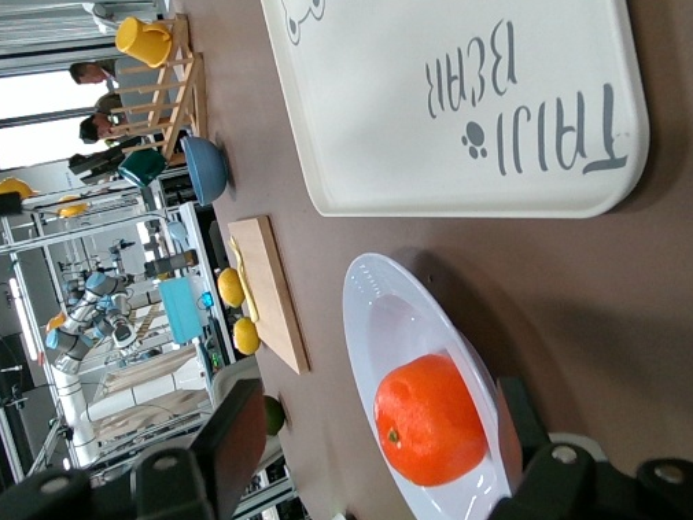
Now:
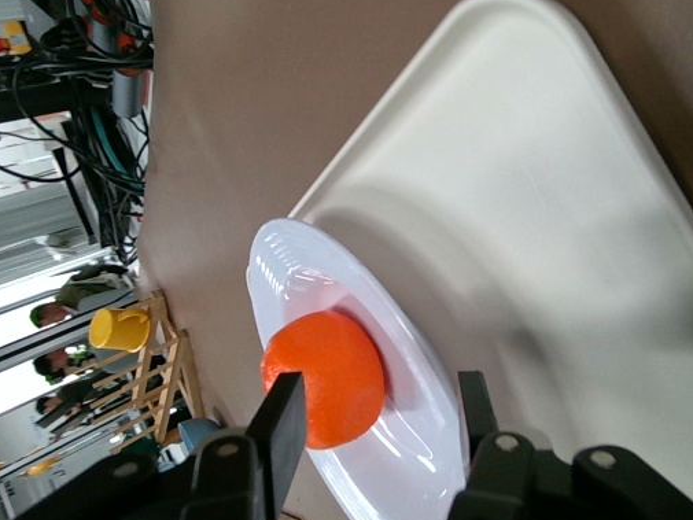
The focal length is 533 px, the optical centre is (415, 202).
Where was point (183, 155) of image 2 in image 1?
out of view
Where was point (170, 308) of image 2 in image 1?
[191, 32]
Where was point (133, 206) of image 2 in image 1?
out of view
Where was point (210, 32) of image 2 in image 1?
out of view
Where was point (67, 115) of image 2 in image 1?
out of view
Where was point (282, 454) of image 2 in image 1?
on the gripper
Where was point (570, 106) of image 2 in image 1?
out of view
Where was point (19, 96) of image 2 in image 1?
out of view
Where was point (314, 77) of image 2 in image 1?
out of view
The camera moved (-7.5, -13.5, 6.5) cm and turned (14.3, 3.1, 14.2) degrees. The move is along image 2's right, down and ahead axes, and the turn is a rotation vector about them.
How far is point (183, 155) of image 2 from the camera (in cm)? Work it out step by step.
In image 1: out of view, so can't triangulate
Depth by eye ≈ 53.1 cm
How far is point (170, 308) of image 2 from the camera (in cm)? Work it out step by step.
In image 1: (191, 32)
Lens distortion: small
Without the rotation = (191, 32) rotated by (-14.3, -3.1, -14.2) degrees = (146, 229)
Parallax in y = 229 − 308 = -79 px
Pixels from centre = 229 − 202 = 27 px
Depth = (focal length × move down − pixels from centre × move ahead) ÷ parallax = (533 × (-13.5) − 27 × 6.5) ÷ (-79) = (-7195.5 − 175.5) ÷ (-79) = -7371 ÷ (-79) = 93.3 cm
